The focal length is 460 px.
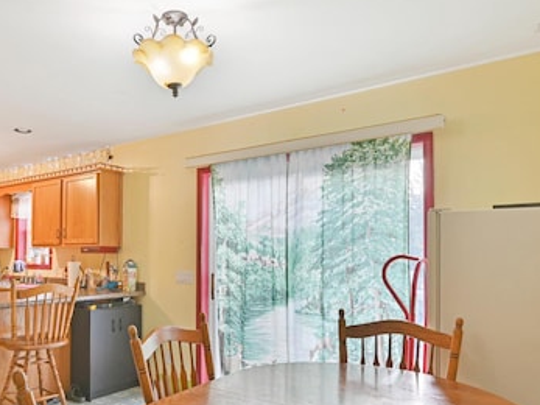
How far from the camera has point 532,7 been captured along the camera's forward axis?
7.96 ft

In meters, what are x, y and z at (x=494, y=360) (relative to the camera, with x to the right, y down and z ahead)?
(0.90, 0.66, 2.00)

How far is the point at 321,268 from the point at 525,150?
4.45ft

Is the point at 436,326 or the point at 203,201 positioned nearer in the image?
the point at 436,326

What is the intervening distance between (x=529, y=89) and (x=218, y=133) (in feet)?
7.15

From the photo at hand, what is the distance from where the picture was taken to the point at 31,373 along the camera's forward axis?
3315 millimetres

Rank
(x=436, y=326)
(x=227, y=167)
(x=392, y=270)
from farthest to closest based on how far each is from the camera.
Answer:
(x=227, y=167), (x=392, y=270), (x=436, y=326)

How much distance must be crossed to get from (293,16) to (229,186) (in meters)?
1.72

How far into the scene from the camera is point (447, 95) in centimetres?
310

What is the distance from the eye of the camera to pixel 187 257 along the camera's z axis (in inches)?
159

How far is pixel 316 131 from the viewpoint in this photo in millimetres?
3526

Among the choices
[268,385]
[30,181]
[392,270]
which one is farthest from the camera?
[30,181]

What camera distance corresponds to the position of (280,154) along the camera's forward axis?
3611mm

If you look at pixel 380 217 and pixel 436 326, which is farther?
pixel 380 217

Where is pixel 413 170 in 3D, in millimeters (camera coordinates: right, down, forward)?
(879, -186, 3133)

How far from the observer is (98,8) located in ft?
6.96

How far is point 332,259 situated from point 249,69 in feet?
4.51

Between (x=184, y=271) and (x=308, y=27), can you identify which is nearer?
(x=308, y=27)

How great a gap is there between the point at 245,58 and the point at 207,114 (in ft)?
3.64

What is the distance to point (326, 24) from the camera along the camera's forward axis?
245 cm

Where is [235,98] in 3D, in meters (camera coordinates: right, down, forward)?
(-0.28, -0.75, 3.49)

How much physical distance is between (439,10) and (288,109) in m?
1.45

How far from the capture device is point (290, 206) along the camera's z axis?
3507mm
